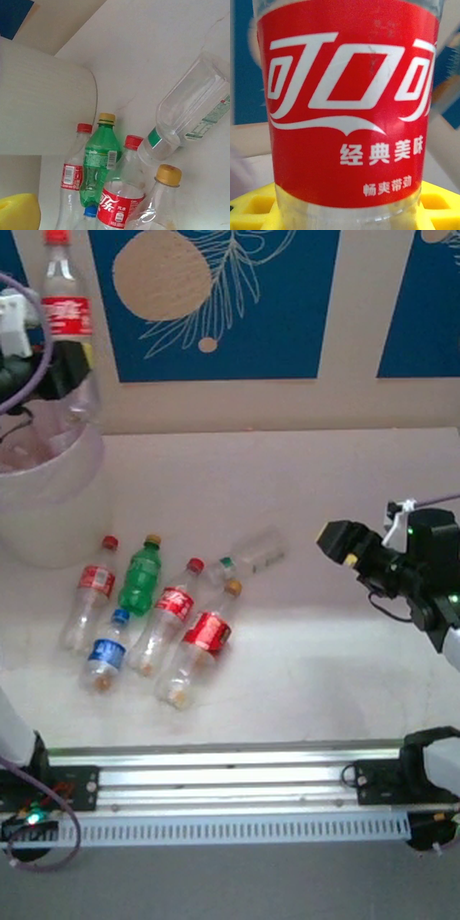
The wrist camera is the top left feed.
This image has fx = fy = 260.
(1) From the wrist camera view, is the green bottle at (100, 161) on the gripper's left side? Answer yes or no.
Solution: yes
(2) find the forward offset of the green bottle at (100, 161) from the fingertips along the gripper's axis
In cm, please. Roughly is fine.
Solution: 27 cm forward.
